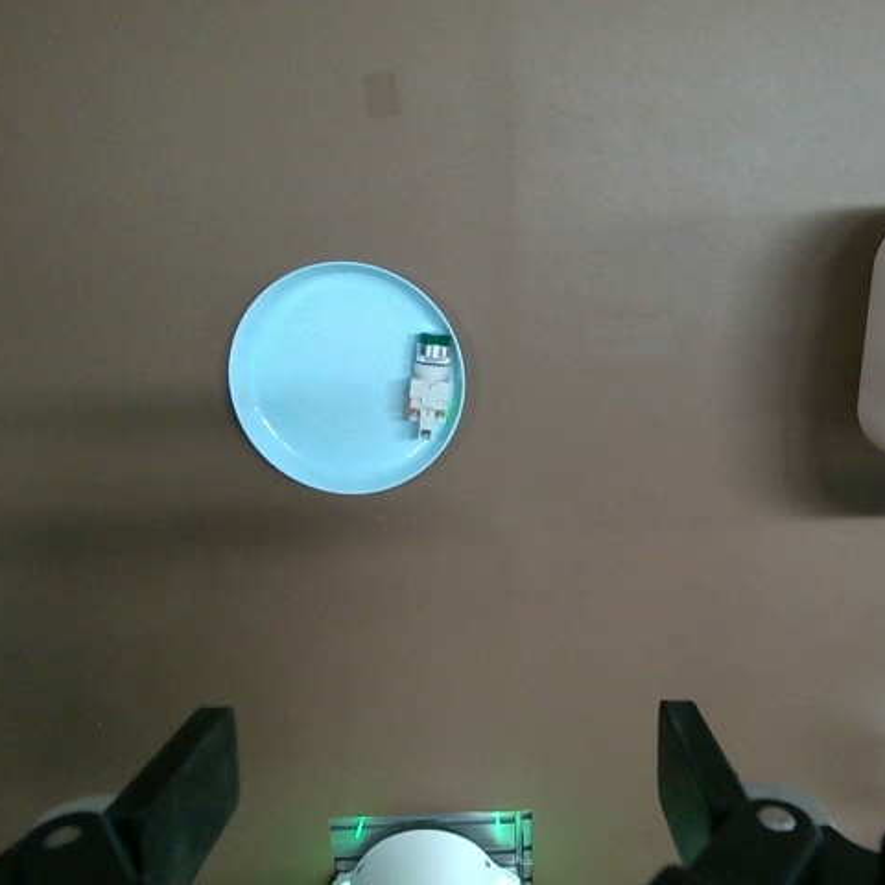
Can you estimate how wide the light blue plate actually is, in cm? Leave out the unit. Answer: 18.5
